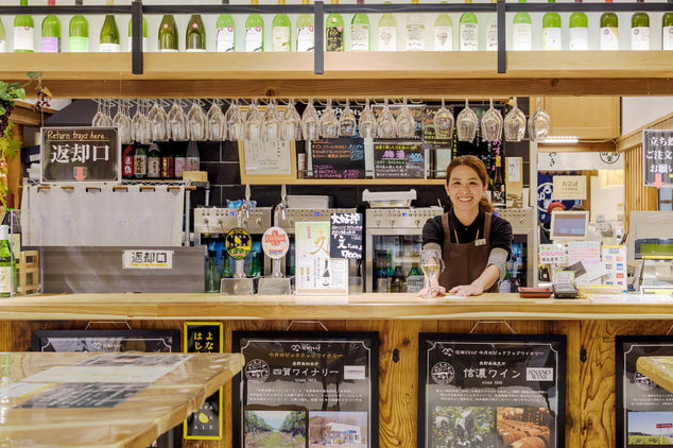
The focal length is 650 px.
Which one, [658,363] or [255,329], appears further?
[255,329]

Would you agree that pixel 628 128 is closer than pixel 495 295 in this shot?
No

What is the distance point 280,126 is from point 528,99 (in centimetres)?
371

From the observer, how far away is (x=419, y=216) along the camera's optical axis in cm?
523

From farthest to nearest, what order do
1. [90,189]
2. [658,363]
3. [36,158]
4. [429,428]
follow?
[36,158]
[90,189]
[429,428]
[658,363]

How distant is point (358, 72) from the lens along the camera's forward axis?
307cm

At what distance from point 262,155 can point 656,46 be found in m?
3.14

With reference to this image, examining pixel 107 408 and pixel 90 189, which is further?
pixel 90 189

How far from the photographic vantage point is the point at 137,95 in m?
3.52

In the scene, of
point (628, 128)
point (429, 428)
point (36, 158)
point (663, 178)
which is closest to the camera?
point (429, 428)

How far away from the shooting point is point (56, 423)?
1279mm

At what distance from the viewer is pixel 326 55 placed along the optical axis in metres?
3.05

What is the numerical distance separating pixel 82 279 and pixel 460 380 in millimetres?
2404

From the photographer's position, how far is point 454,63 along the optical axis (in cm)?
305

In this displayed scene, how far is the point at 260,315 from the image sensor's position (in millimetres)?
2733

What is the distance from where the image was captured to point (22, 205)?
15.1 ft

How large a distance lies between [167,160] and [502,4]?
11.9 feet

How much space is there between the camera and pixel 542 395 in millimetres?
2826

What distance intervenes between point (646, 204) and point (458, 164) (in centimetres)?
543

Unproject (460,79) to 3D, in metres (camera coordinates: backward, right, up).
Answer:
(-3.46, 0.65, 0.76)

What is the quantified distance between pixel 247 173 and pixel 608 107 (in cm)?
480

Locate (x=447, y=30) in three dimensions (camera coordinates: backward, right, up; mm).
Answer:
(-3286, 553, 968)

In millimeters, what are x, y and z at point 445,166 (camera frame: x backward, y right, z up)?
(-5688, 936, 500)
